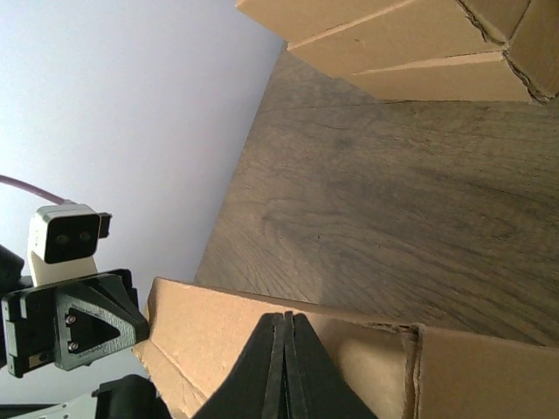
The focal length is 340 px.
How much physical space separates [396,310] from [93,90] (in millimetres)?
653

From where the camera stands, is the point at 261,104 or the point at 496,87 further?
the point at 261,104

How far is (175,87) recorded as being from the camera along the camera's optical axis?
27.70 inches

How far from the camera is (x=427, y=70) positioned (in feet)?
0.87

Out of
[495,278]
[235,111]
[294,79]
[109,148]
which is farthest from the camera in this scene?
[235,111]

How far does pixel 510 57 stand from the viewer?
0.680 ft

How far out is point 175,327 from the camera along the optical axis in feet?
0.64

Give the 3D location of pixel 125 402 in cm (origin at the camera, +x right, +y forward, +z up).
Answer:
(-21.1, 46.7, -26.8)

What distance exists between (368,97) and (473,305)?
0.27m

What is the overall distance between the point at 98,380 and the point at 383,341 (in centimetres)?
90.5

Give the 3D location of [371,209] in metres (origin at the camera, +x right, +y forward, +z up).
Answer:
(0.097, 0.351, -0.001)

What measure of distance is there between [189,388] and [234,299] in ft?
0.16

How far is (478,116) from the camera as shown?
0.911 feet

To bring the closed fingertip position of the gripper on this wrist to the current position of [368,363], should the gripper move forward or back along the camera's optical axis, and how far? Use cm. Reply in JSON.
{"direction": "back", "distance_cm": 2.0}

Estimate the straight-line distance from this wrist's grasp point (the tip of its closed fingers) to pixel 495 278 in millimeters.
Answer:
202

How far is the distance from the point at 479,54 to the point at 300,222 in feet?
0.94

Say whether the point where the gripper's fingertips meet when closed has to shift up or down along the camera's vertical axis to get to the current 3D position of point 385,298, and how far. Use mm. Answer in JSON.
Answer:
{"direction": "down", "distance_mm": 46}

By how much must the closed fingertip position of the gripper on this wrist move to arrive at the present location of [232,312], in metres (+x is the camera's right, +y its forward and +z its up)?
(-0.020, 0.044, -0.008)

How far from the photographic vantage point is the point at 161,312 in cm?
23.5

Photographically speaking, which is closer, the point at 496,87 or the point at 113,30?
the point at 496,87

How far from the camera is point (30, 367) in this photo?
26.6 cm

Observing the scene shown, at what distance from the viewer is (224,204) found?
28.51 inches

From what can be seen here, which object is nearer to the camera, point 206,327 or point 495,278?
point 206,327

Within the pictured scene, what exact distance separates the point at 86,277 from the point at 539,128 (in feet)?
1.22

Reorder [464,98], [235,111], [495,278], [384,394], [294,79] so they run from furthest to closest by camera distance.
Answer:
[235,111] → [294,79] → [464,98] → [495,278] → [384,394]

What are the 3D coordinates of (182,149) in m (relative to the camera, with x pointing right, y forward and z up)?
(-0.207, 0.737, 0.129)

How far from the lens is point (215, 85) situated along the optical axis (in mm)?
735
